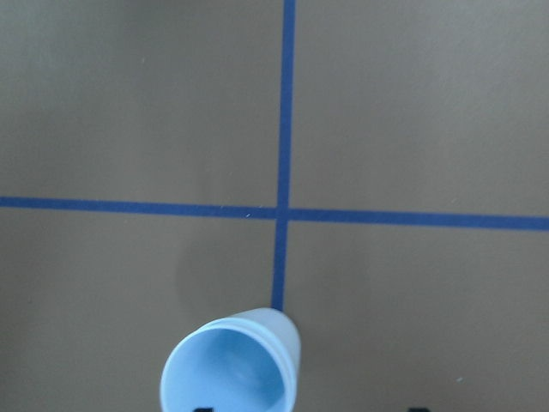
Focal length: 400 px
Compared with pixel (309,347), is pixel (39,306) farther from the camera?
Answer: yes
Say how far pixel (312,359) is from pixel (407,291). I need it in centimeters. Just the number.
Answer: 9.2
Say the depth of pixel (368,124). I need it in centimeters. Just the number.
Answer: 32.4
Estimate the camera's range to pixel (428,93). I need it in centimeters. Just the number.
Answer: 31.6
Pixel (312,359) or pixel (10,312): which one is nearer the camera?
Answer: pixel (312,359)
How far is pixel (39,306) from pixel (309,347) (centimeters)? Just the number.
Answer: 25.9
